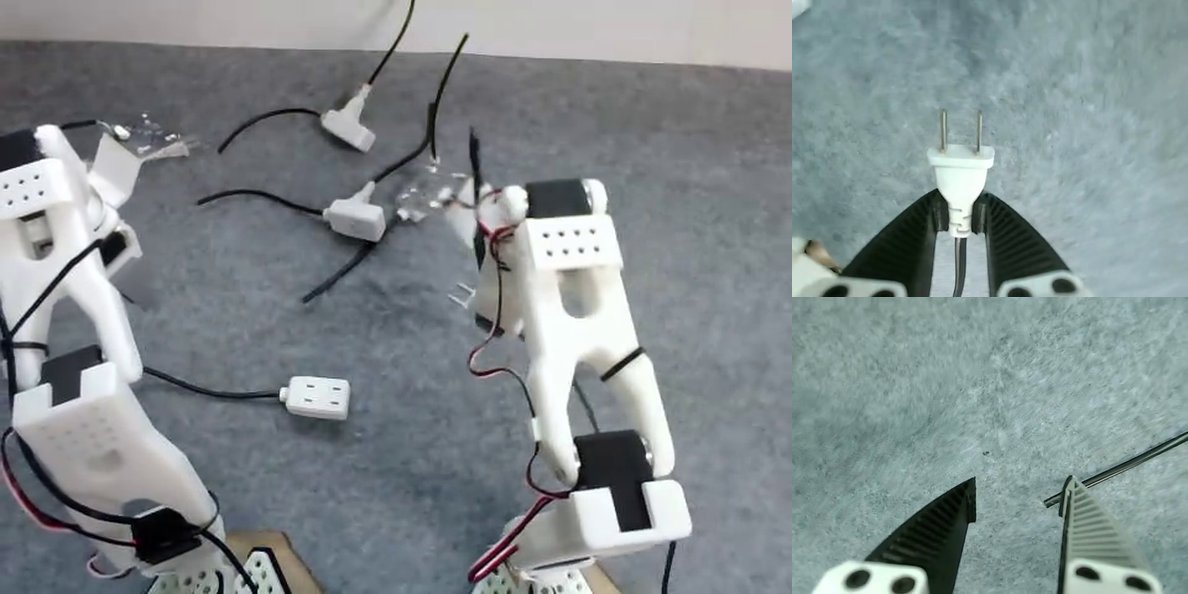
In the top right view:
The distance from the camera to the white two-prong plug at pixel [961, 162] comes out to 0.113 meters.
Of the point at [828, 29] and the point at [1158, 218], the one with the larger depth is the point at [1158, 218].
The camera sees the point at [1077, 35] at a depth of 0.185 meters.
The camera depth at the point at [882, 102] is 0.191 meters.
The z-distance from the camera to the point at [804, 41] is 0.173 meters.
